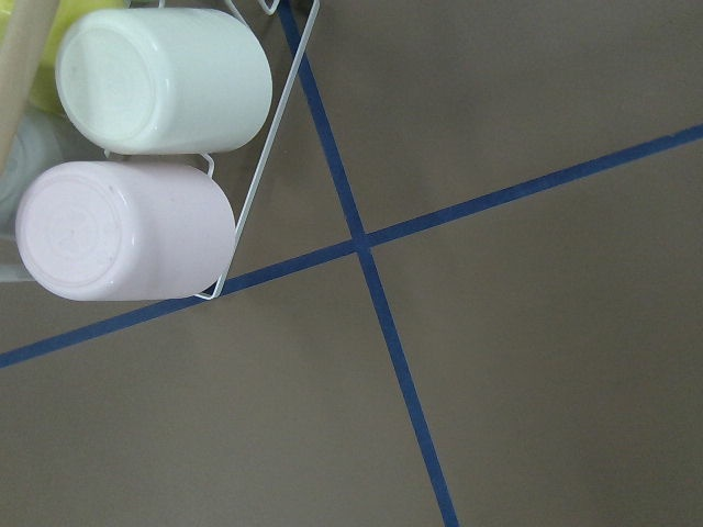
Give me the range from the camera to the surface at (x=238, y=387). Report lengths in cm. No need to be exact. approx. 37 cm
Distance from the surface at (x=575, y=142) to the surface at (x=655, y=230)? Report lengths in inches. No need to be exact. approx. 3 in
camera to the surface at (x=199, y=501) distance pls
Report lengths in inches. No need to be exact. approx. 15 in
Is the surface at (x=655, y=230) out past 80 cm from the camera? no
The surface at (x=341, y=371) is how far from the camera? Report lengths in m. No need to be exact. approx. 0.37 m
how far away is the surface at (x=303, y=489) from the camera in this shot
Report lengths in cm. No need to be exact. approx. 37 cm
